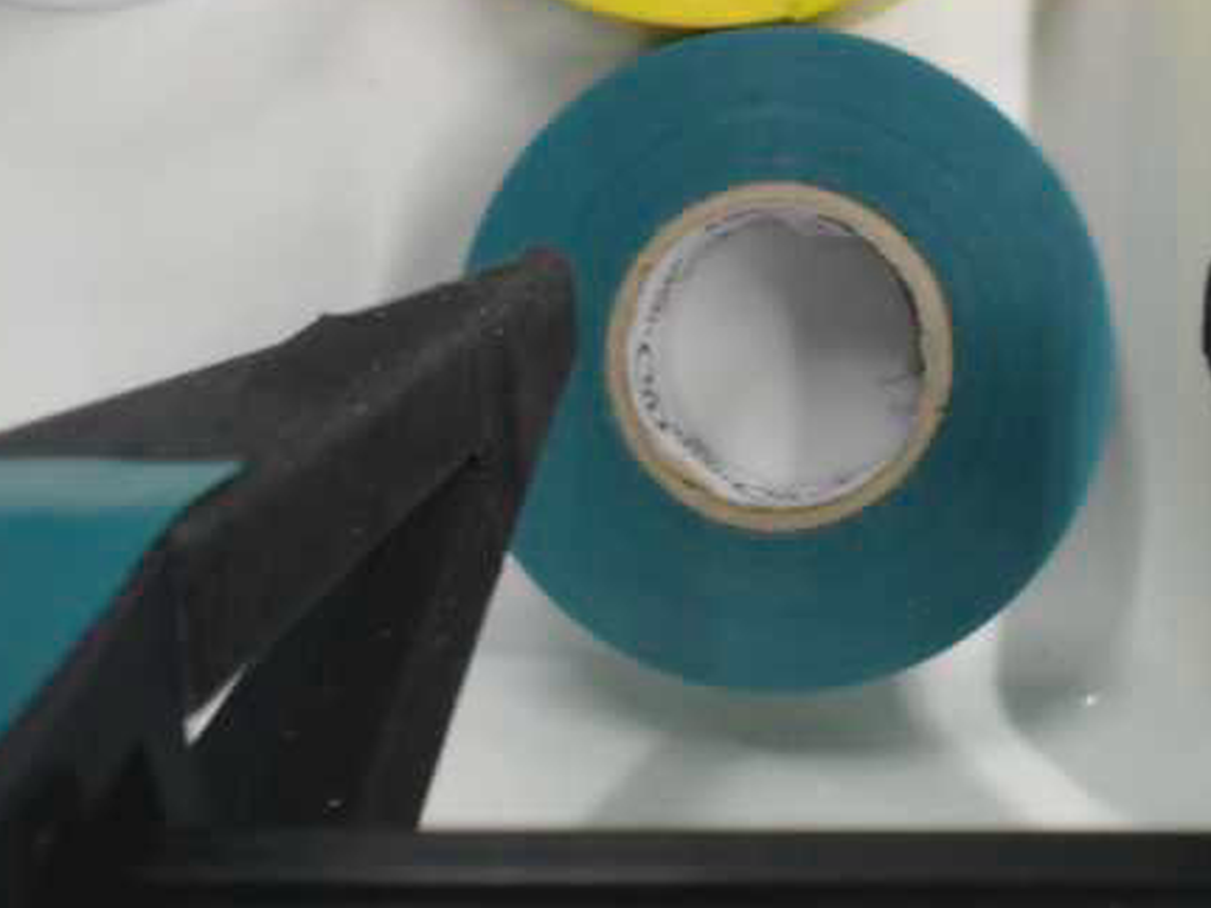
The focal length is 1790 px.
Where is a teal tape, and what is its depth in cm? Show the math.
Pixel: (723, 602)
Edge pixels: (751, 33), (851, 680)
Apparent span = √((851 − 751)² + (680 − 33)²) = 655 px
Real span ≈ 6.9 cm
Distance from the camera = focal length × real span / apparent span = 1790 × 6.9 / 655 = 18.9 cm
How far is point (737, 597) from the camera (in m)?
0.188
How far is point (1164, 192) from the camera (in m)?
0.204
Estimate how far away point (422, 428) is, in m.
0.132
